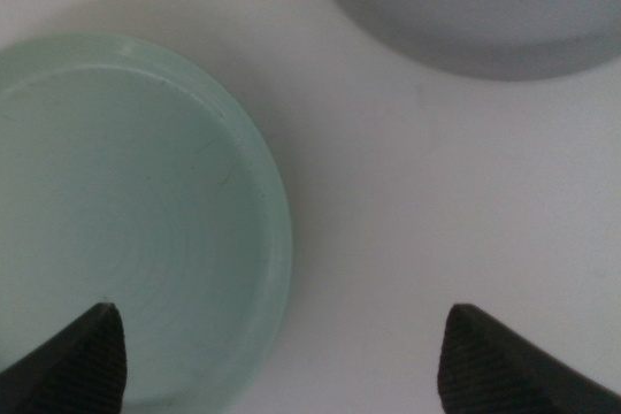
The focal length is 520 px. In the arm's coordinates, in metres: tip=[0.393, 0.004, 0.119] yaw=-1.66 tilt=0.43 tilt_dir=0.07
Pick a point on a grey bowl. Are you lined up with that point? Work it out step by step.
Grey bowl: pixel (484, 33)
Where the gripper would land: (286, 301)
Error right in the image: about 0.088 m
Error up in the image: about 0.117 m
Image right, in the arm's axes = (cos(yaw), sin(yaw)) = (cos(-1.66), sin(-1.66)) = (-0.089, -0.996)
Image up, in the arm's axes = (-sin(yaw), cos(yaw)) = (0.996, -0.089)
Move = error right * image right + error up * image up = 0.088 * (-0.089, -0.996) + 0.117 * (0.996, -0.089) = (0.109, -0.098) m
Goal = tip + move = (0.393, 0.004) + (0.109, -0.098) = (0.502, -0.094) m
Length of the move = sqrt(0.109^2 + (-0.098)^2) = 0.147 m
Lined up (within 0.02 m)? 0.147 >= 0.02, so no
